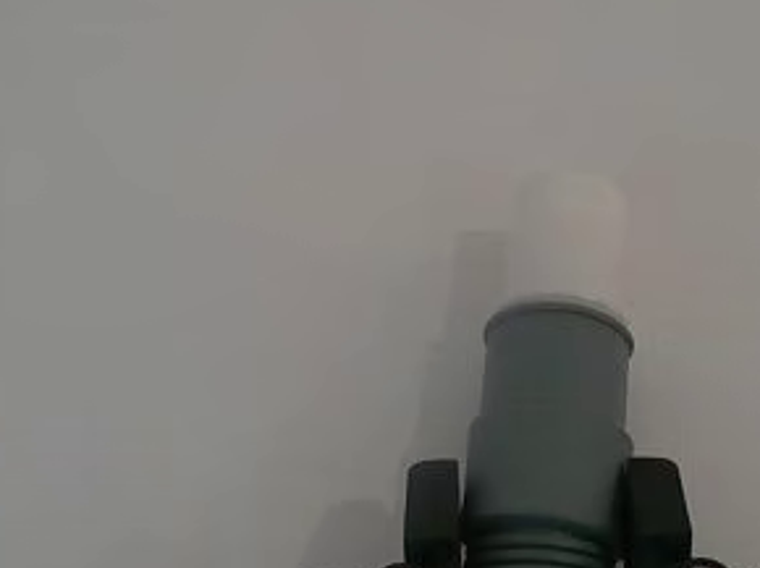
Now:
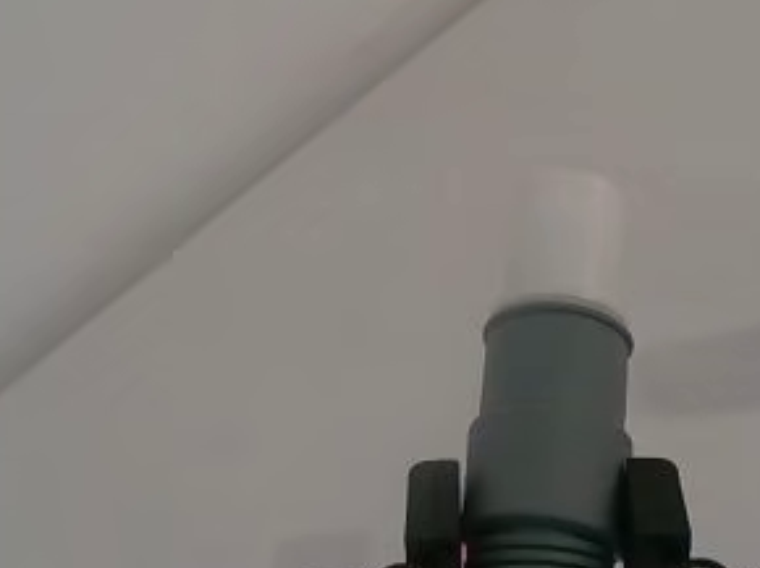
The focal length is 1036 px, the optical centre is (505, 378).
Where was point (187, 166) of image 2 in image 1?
out of view
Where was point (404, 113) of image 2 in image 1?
out of view
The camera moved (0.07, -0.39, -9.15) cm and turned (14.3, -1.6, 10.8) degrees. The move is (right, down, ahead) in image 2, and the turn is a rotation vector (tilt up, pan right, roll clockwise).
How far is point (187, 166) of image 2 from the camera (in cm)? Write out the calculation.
In image 1: out of view, so can't triangulate
Depth by eye ≈ 35.1 cm
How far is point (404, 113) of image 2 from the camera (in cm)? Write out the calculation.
In image 1: out of view, so can't triangulate
Depth by eye ≈ 34.7 cm
